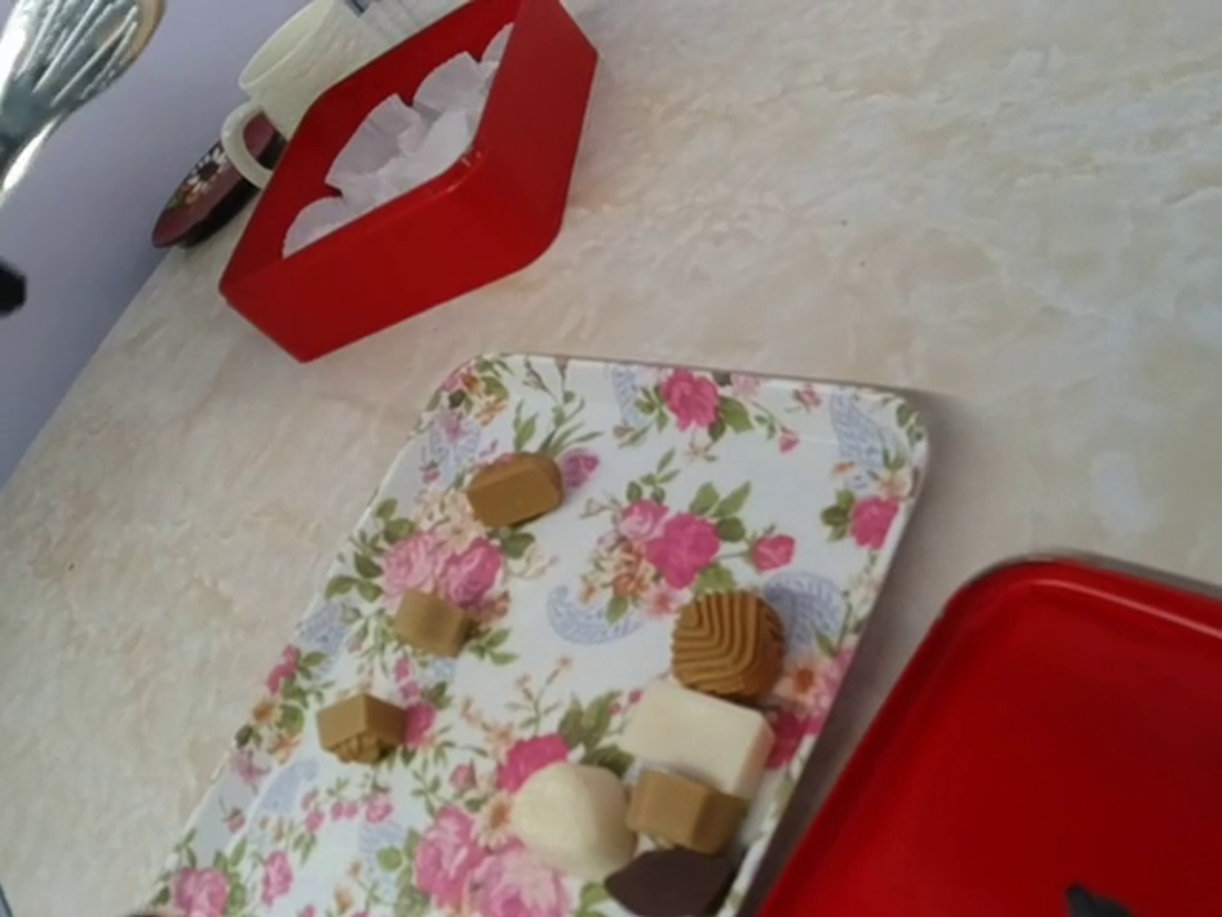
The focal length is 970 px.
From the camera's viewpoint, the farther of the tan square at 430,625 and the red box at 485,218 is the red box.
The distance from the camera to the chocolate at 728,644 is 241 millimetres.
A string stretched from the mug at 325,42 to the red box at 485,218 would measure 274 millimetres.
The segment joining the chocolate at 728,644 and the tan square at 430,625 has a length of 109 millimetres.
